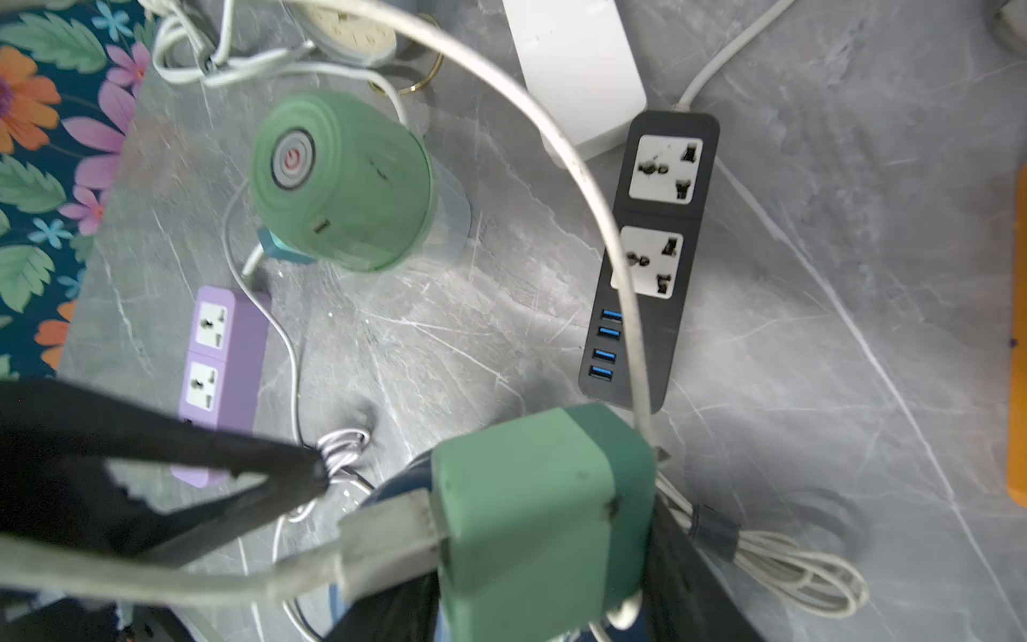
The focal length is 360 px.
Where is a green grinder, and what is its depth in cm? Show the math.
Location: (354, 195)
Edge pixels: (323, 258), (397, 123)
Size in the image = sqrt((397 - 323)^2 + (258 - 123)^2) = 154 px
True size: about 7.8 cm
Depth = focal length * true size / size in the image = 360 * 7.8 / 154 = 18.2 cm
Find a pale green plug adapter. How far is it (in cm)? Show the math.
Location: (543, 484)
Edge pixels: (447, 531), (650, 516)
Size in the image = sqrt((650 - 447)^2 + (531 - 516)^2) = 204 px
True size: about 4.3 cm
Depth = focal length * true size / size in the image = 360 * 4.3 / 204 = 7.6 cm
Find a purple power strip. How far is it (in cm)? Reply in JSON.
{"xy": [230, 324], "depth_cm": 30.5}
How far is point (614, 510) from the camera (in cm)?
7.4
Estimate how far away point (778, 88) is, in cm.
21.4
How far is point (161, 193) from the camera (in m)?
0.397
